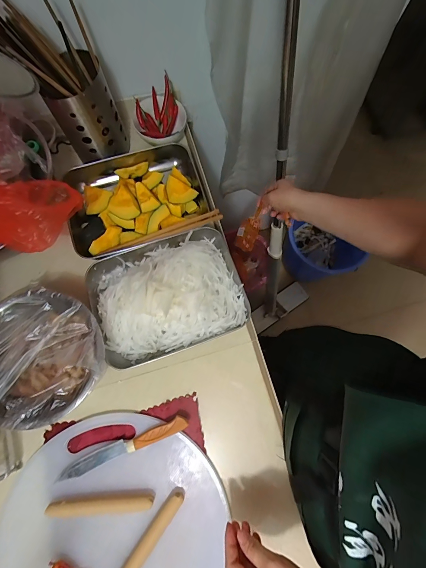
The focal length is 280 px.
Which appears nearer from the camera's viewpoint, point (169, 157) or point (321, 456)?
point (321, 456)

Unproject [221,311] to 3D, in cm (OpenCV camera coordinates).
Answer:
(1.5, 4.8, 48.5)

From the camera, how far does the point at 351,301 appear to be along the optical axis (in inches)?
53.38

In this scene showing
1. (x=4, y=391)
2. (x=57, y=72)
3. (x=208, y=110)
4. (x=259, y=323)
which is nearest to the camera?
(x=4, y=391)

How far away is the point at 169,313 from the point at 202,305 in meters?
0.058

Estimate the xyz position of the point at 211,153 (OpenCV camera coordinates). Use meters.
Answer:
(-0.006, -0.384, 0.822)

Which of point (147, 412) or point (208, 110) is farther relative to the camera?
point (208, 110)

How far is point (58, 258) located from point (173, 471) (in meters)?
0.432

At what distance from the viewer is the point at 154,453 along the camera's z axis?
0.457 m

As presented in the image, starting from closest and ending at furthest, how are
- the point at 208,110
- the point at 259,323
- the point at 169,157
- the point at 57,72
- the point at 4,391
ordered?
the point at 4,391 < the point at 57,72 < the point at 169,157 < the point at 208,110 < the point at 259,323

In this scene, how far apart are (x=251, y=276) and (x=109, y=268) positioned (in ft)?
2.712

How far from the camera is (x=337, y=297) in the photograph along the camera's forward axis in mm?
1373

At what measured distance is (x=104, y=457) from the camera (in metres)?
0.442

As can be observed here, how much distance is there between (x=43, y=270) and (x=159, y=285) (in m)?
0.255

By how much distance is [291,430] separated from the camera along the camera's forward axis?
0.400 meters

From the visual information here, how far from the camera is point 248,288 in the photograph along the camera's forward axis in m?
1.290

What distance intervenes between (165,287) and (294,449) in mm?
303

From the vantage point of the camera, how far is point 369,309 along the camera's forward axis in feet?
4.391

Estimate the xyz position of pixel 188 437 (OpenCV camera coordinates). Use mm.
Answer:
(-40, 251, 459)

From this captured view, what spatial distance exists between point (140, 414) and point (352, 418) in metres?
0.347

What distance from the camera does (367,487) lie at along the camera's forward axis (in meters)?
0.233

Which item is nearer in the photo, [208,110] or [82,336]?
[82,336]

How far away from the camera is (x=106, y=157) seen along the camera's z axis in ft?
1.837
